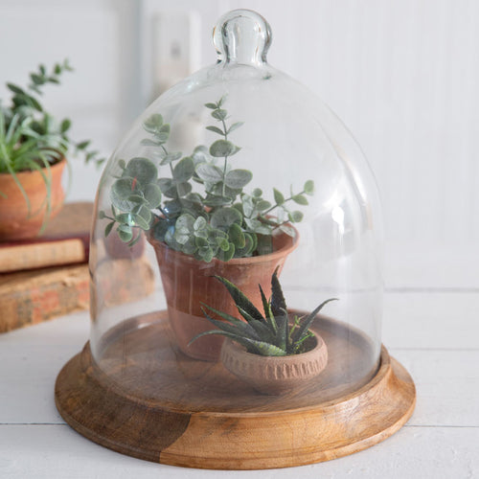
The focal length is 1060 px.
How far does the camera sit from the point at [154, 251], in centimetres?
It's roughly 84.3 cm from the lens.

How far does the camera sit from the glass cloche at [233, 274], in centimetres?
It's roughly 81.1 cm from the lens.

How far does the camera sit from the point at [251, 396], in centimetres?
It's roughly 79.4 cm from the lens.

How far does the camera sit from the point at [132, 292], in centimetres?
It's roughly 88.3 cm from the lens.

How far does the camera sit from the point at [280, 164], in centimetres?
It's roughly 83.5 cm from the lens.

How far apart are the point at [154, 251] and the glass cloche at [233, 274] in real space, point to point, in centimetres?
Best guess: 7.3 cm.

